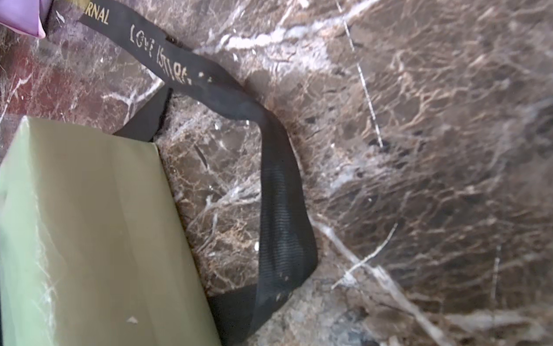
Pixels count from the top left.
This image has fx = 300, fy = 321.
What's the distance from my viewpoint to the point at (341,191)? 112mm
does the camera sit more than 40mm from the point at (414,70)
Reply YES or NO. YES
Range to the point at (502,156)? 81mm
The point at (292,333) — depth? 121mm
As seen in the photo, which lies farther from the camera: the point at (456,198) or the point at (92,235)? the point at (92,235)
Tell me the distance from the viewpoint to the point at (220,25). 162mm
